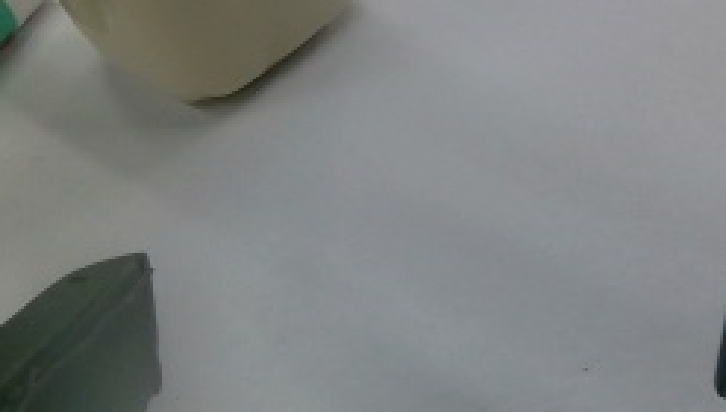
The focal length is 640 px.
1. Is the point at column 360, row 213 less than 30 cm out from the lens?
Yep.
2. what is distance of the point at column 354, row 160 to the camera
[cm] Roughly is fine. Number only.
18
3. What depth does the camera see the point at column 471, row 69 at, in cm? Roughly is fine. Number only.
20
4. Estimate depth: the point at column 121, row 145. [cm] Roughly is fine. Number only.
20
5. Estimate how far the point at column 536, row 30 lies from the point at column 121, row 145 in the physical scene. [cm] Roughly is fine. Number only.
14
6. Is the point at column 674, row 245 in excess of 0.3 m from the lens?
Nope.
